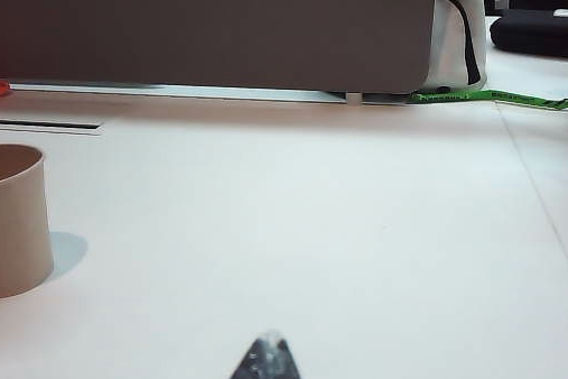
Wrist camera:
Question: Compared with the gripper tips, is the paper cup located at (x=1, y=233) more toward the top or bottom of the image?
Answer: top

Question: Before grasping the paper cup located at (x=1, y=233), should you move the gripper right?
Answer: no

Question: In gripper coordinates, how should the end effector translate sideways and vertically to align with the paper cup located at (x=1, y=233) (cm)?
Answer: 20.8 left, 15.0 down

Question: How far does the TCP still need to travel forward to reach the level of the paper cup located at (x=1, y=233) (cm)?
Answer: 19.4

